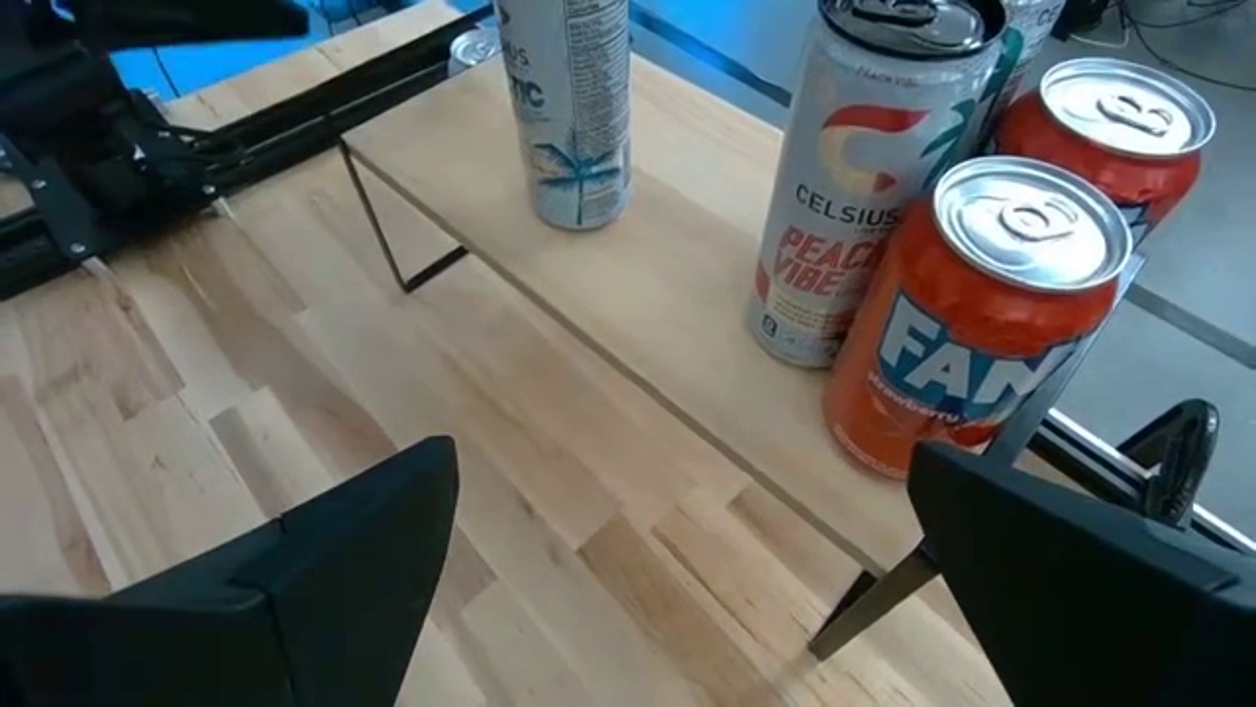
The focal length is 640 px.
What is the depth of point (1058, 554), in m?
0.074
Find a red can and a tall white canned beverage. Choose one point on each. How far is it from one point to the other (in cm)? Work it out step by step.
Red can: at (1113, 120), depth ≈ 20.7 cm
Tall white canned beverage: at (564, 36), depth ≈ 26.3 cm
Gap across the image ≈ 19.5 cm
Depth gap = 26.3 - 20.7 = 5.6 cm
Total distance = sqrt(gap across the image^2 + depth gap^2) = sqrt(19.5^2 + 5.6^2) = 20.3 cm
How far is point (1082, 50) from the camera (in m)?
2.231
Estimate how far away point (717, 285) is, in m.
0.327
